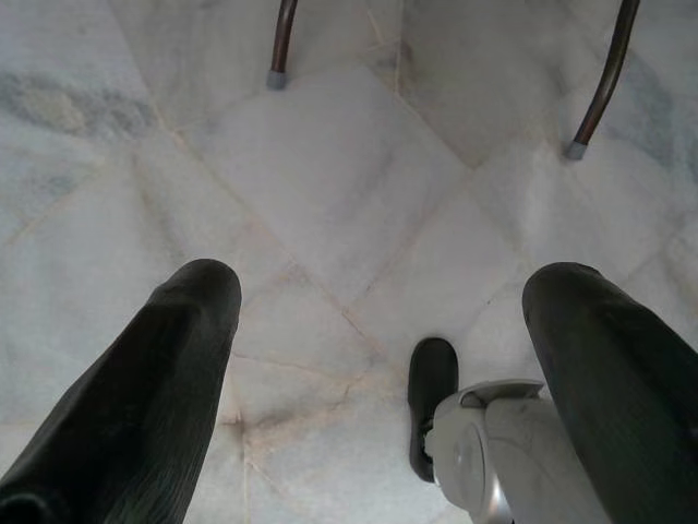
Operator: How far off is the surface at 471,139 from whoever took this picture? A rough figure will do.
Robot: 66 cm.
Operator: What's the range from the camera to the surface at 562,277? A rough figure will do.
Robot: 9 cm.
Operator: Need depth of the surface at 428,270 from the camera. A rough figure will do.
Robot: 64 cm.
Operator: What's the depth of the pale tiled floor at 326,164 in this frame? A rough figure will do.
Robot: 65 cm.
Operator: Compute the depth of the surface at 476,505 in camera coordinates. A rough figure will do.
Robot: 26 cm.
Operator: The surface at 574,235 and the surface at 527,288: which one is nearer to the camera?
Robot: The surface at 527,288.
